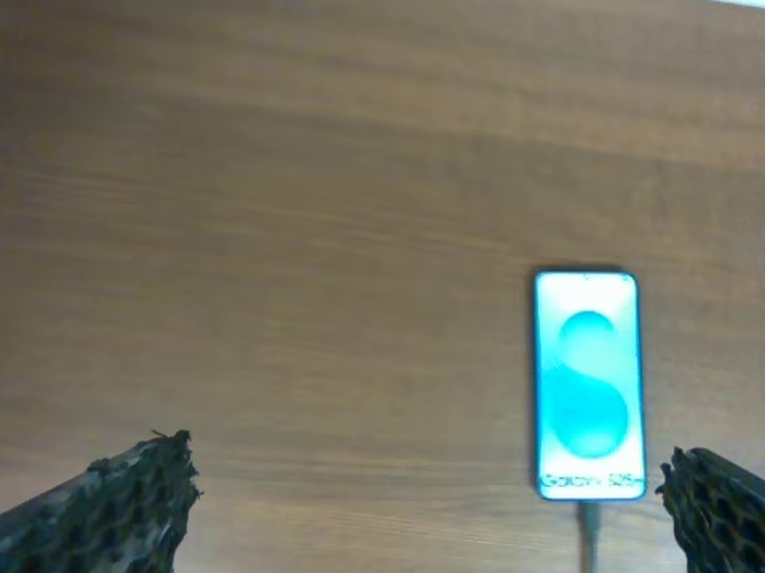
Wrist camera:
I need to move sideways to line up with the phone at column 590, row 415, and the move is 4 inches to the right.
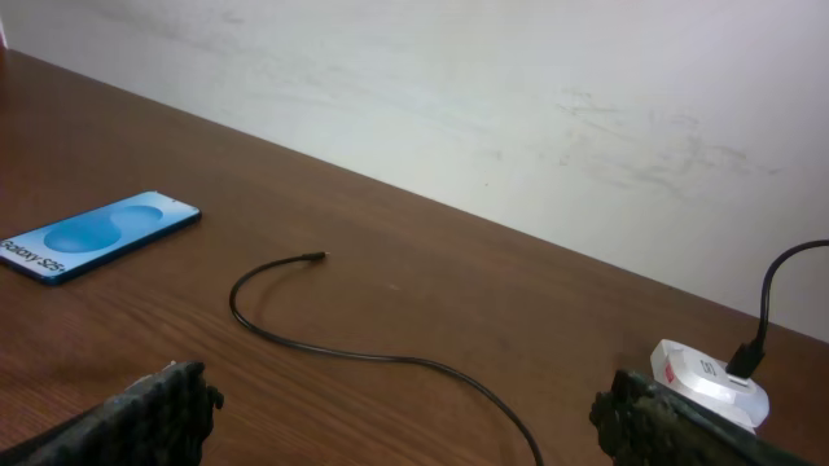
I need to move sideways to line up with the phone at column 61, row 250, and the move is 12 inches to the left.
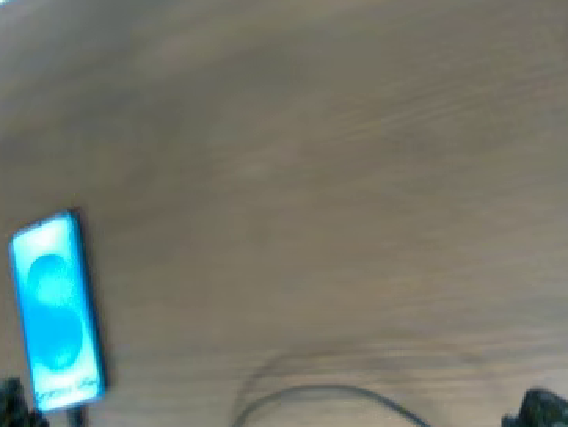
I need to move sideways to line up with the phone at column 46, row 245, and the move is 8 inches to the left.
